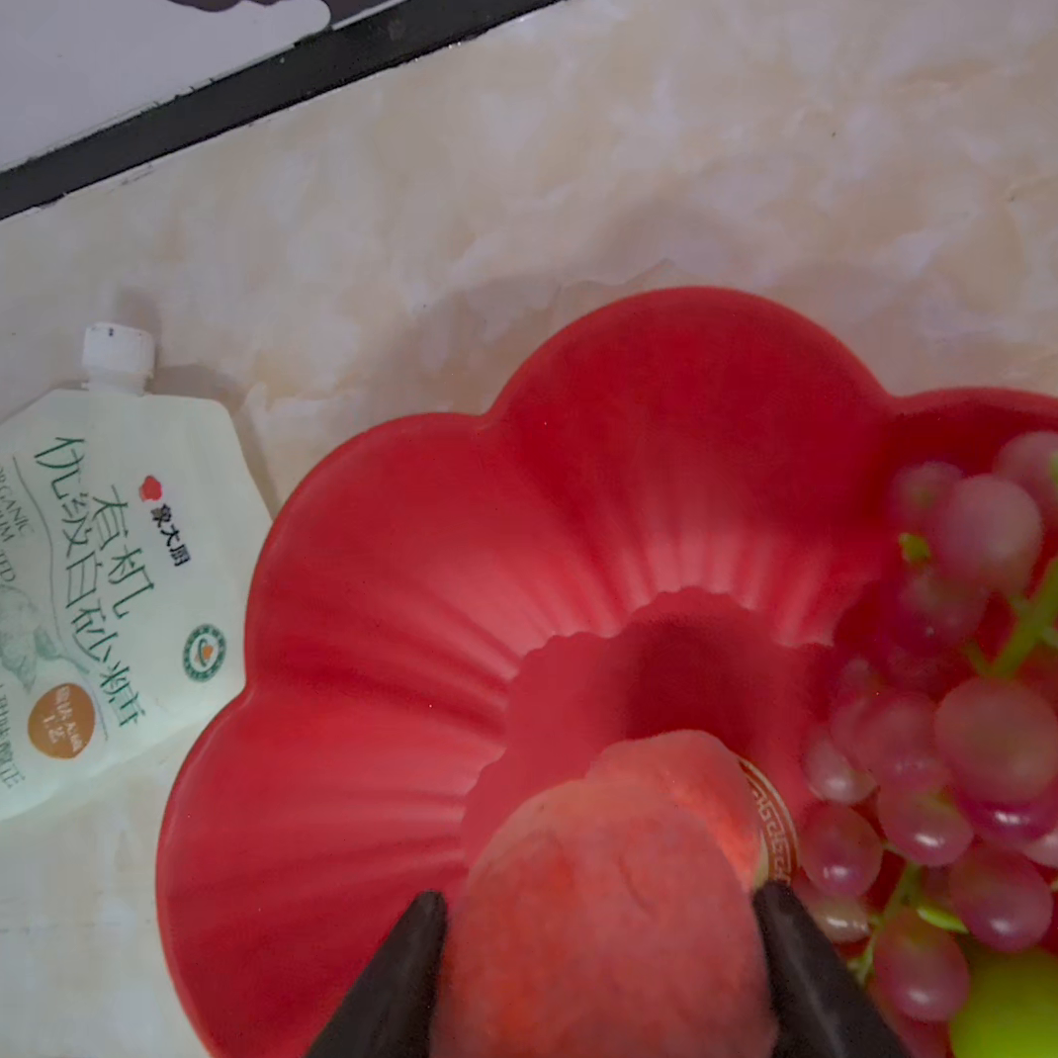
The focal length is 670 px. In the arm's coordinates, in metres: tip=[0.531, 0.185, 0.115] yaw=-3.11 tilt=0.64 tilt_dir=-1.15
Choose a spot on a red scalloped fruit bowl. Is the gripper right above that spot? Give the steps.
Red scalloped fruit bowl: pixel (577, 569)
Going straight down, the gripper lands at: (594, 923)
Error right in the image ~ -0.027 m
Error up in the image ~ 0.054 m
Image right, in the arm's axes = (cos(yaw), sin(yaw)) = (cos(-3.11), sin(-3.11)) = (-1.000, -0.032)
Image up, in the arm's axes = (-sin(yaw), cos(yaw)) = (0.032, -1.000)
Move = error right * image right + error up * image up = -0.027 * (-1.000, -0.032) + 0.054 * (0.032, -1.000) = (0.029, -0.053) m
Goal = tip + move = (0.531, 0.185) + (0.029, -0.053) = (0.560, 0.132) m
Distance to move = sqrt(0.029**2 + (-0.053)**2) = 0.060 m
Lined up (within 0.02 m)? 0.060 >= 0.02, so no
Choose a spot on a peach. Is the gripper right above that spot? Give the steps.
Peach: pixel (603, 1030)
Going straight down, the gripper lands at: (594, 923)
Error right in the image ~ 0.008 m
Error up in the image ~ -0.001 m
Image right, in the arm's axes = (cos(yaw), sin(yaw)) = (cos(-3.11), sin(-3.11)) = (-1.000, -0.032)
Image up, in the arm's axes = (-sin(yaw), cos(yaw)) = (0.032, -1.000)
Move = error right * image right + error up * image up = 0.008 * (-1.000, -0.032) + (-0.001) * (0.032, -1.000) = (-0.008, 0.001) m
Goal = tip + move = (0.531, 0.185) + (-0.008, 0.001) = (0.523, 0.186) m
Distance to move = sqrt((-0.008)**2 + 0.001**2) = 0.008 m
Lined up (within 0.02 m)? 0.008 < 0.02, so yes
